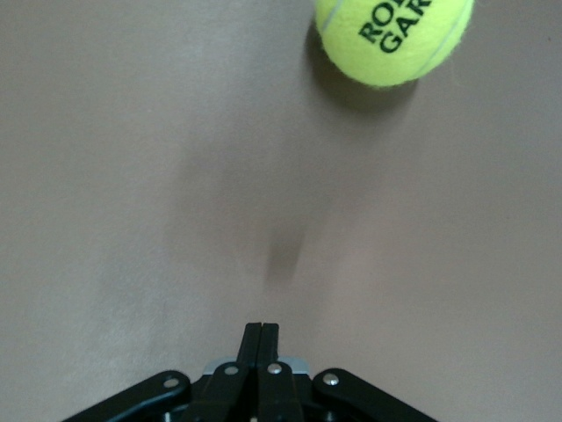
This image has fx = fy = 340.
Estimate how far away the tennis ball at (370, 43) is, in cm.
14.5
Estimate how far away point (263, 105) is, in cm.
18.6
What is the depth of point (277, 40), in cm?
18.3
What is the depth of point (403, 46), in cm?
13.6
